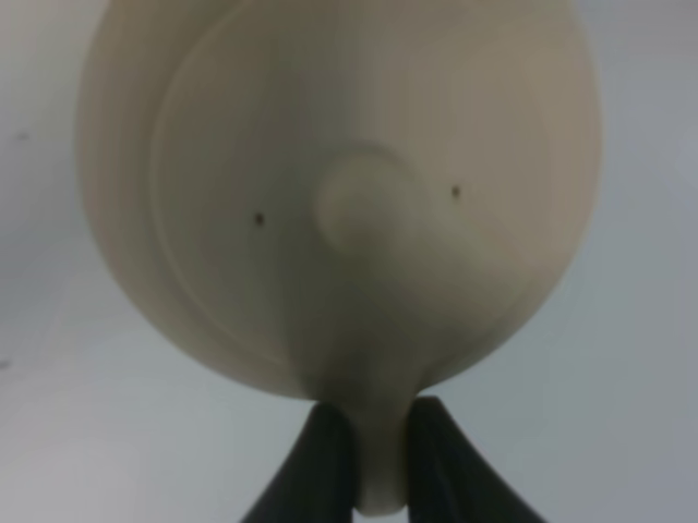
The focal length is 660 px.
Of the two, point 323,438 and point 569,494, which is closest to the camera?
point 323,438

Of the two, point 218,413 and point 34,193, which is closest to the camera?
point 34,193

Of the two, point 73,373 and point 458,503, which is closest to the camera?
point 458,503

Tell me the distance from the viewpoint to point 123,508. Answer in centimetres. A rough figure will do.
32 centimeters

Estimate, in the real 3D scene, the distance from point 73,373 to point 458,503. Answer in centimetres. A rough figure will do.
21 centimeters

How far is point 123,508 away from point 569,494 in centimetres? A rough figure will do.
22 centimeters

